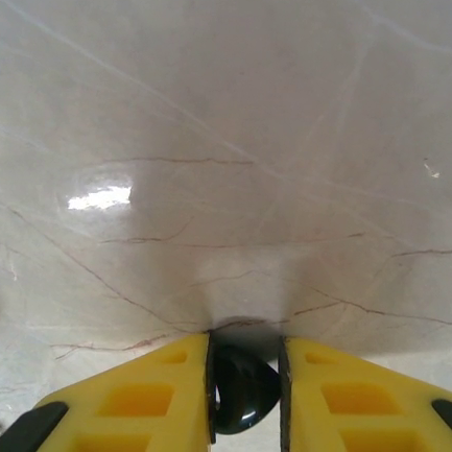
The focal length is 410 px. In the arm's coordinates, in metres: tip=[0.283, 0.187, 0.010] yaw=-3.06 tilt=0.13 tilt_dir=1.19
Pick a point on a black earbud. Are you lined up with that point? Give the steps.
Black earbud: pixel (243, 395)
Where the gripper would land: (247, 357)
Error right in the picture ≈ 0.000 m
Error up in the picture ≈ -0.001 m
Picture right, in the arm's axes = (cos(yaw), sin(yaw)) = (cos(-3.06), sin(-3.06)) = (-0.997, -0.082)
Picture up, in the arm's axes = (-sin(yaw), cos(yaw)) = (0.082, -0.997)
Move = error right × picture right + error up × picture up = 0.000 × (-0.997, -0.082) + (-0.001) × (0.082, -0.997) = (0.000, 0.001) m
Target = tip + move = (0.283, 0.187) + (0.000, 0.001) = (0.283, 0.188) m
Length of the move = √(0.000² + 0.001²) = 0.001 m
Lined up (within 0.02 m)? 0.001 < 0.02, so yes
